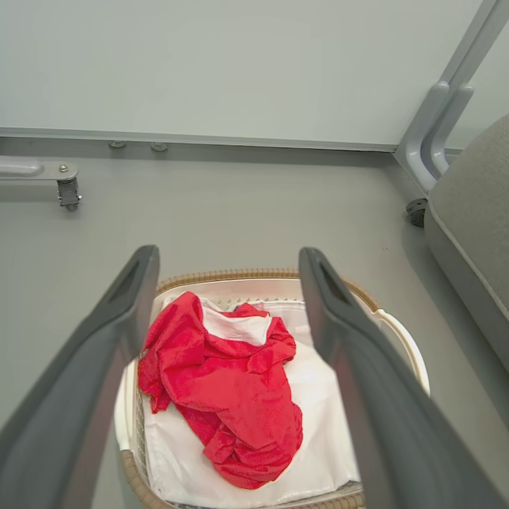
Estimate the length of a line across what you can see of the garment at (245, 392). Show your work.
True span ≈ 20.5 cm
Endpoints: (160, 314), (300, 443)
Apparent span = √((300 − 160)² + (443 − 314)²) = 190 px
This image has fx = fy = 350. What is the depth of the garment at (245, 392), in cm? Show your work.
Depth = focal length × true span ÷ apparent span = 350 × 20.5 ÷ 190 = 37.8 cm
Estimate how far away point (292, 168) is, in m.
0.832
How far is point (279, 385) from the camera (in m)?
0.404
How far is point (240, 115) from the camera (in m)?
0.705
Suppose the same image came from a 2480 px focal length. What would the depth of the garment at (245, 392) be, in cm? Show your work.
Depth = focal length × true span ÷ apparent span = 2480 × 20.5 ÷ 190 = 267.6 cm
